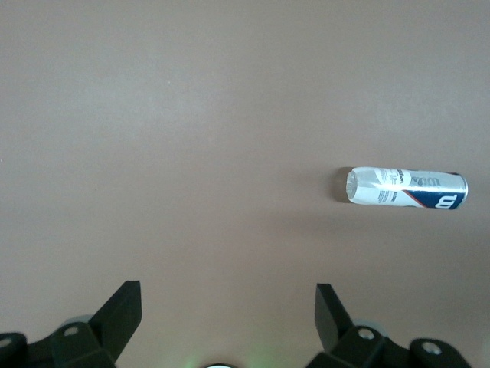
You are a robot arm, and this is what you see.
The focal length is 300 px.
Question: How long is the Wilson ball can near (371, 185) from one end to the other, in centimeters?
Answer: 22.4 cm

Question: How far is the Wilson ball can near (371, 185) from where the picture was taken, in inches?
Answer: 22.0 in

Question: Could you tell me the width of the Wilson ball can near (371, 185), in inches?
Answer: 2.8 in

